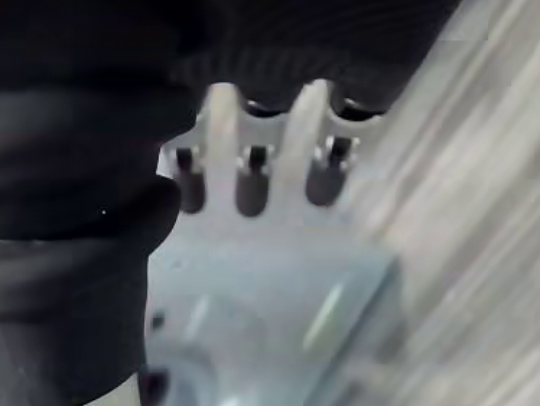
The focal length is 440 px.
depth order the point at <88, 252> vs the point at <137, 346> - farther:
point at <137, 346>
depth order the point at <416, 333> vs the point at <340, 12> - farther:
point at <416, 333>
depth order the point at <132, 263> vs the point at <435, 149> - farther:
point at <435, 149>
